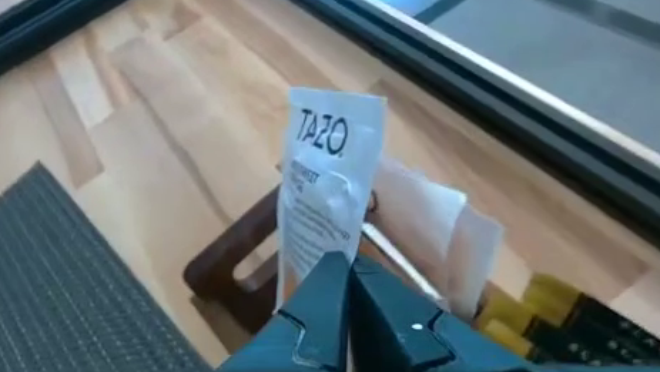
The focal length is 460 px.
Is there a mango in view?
nope
How far is the white tea packet at x=328, y=194 from me, looking through this camera, in centimeters? Just the number.
12.3
Tell me how far into the scene the spot at x=355, y=177 sits, measured from the camera. (in centimeters) Just the number.
11.8
